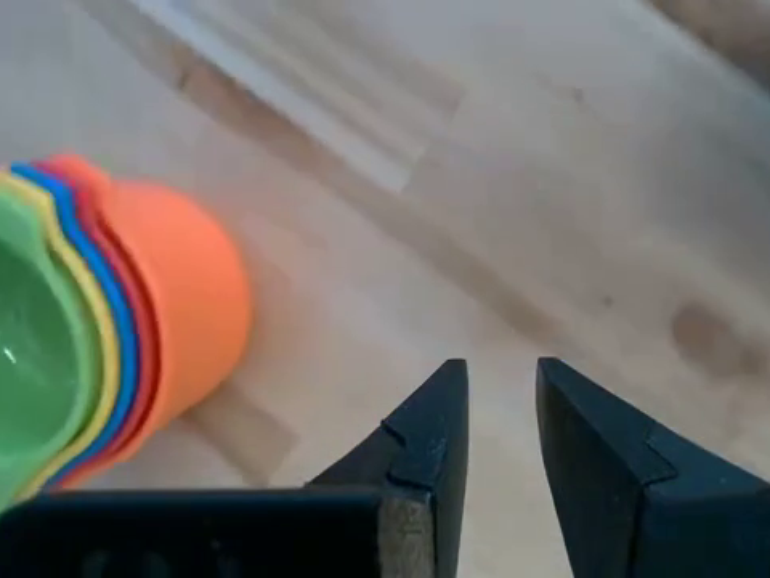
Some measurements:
The green measuring cup lies to the gripper's left.
The fingertips would come level with the green measuring cup after a forward move of 1.4 in.
